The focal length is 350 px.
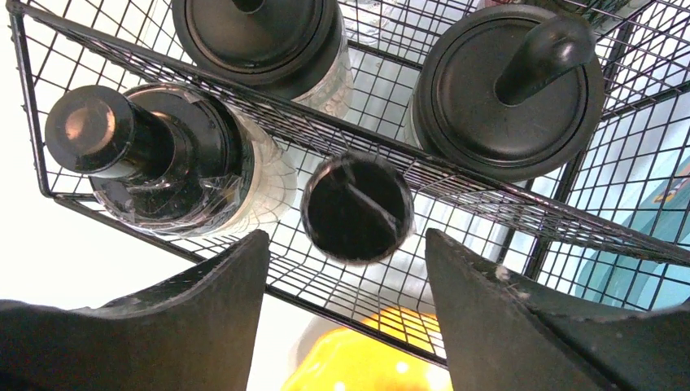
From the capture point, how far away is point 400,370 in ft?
0.821

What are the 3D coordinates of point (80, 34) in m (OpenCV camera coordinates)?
(-0.097, -0.059, 0.125)

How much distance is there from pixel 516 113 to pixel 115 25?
273mm

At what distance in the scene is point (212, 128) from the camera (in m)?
0.127

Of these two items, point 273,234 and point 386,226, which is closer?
point 386,226

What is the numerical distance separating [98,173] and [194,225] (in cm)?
3.9

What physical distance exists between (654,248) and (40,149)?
0.240 metres

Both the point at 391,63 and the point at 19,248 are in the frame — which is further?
the point at 19,248

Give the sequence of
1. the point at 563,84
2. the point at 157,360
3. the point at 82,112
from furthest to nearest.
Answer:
1. the point at 563,84
2. the point at 82,112
3. the point at 157,360

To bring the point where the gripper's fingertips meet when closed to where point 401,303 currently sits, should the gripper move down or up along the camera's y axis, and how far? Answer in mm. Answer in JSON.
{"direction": "down", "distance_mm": 62}

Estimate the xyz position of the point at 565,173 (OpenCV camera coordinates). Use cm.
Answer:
(13.9, -1.5, 22.2)

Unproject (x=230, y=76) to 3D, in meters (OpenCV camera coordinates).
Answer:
(-0.044, -0.045, 0.129)

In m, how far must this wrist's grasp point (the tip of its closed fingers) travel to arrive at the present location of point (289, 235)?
0.129

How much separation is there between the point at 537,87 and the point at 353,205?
6.6 cm

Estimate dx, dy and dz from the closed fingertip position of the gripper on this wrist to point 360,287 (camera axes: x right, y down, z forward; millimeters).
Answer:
(10, 50, 114)

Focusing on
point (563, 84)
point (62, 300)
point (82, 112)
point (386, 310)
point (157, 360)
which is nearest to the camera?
point (157, 360)

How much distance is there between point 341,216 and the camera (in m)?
0.122

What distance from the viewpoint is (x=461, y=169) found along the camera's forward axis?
0.114 m

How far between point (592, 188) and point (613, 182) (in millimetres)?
15

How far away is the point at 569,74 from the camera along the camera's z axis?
0.374 ft

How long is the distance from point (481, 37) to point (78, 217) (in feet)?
1.063

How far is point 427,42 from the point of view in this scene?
9.71 inches

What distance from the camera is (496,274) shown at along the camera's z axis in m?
0.095

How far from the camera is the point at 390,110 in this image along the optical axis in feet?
0.847

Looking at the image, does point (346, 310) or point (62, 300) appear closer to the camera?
point (346, 310)

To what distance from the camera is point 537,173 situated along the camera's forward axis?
121 mm

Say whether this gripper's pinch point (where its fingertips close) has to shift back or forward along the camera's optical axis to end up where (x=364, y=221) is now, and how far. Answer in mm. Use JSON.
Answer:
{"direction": "back", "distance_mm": 29}
